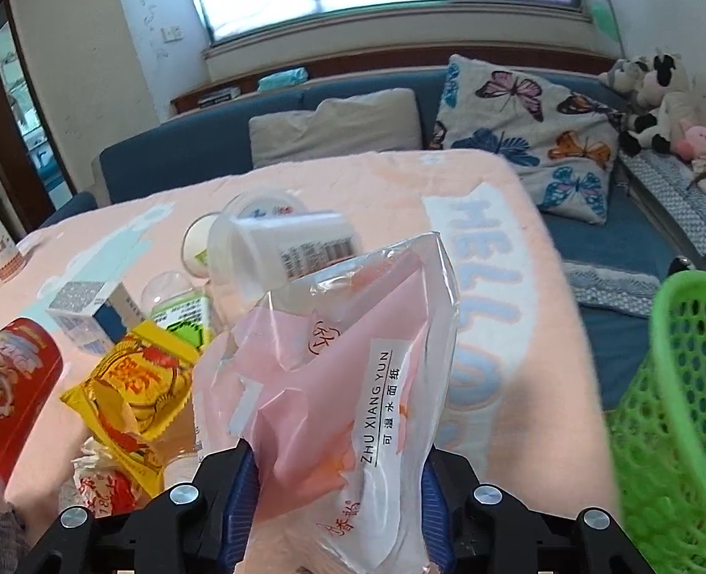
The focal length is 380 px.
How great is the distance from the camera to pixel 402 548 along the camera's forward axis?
86 mm

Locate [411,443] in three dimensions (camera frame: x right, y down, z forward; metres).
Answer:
(0.016, 0.042, 0.095)

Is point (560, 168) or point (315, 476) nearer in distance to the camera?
point (315, 476)

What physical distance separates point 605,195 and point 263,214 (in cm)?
102.9

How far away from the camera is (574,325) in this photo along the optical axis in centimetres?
24.4

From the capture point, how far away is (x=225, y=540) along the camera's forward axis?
0.06 metres

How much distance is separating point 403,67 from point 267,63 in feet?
2.77

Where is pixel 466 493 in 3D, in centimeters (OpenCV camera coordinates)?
(2.6, 4.6, 7.5)

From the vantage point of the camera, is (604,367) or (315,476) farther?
(604,367)

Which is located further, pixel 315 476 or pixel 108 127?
pixel 108 127

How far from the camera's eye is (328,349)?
11.6cm

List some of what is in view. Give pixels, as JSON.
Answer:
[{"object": "crinkled clear-and-pink plastic wrapper bag", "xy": [344, 409]}]

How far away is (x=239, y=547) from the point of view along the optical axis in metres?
0.07

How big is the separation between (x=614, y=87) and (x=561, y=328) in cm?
122.7

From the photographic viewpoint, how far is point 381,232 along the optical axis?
38.4 cm

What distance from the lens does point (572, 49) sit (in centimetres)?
124.3

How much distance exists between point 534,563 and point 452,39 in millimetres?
1996

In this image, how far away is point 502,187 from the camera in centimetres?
42.7
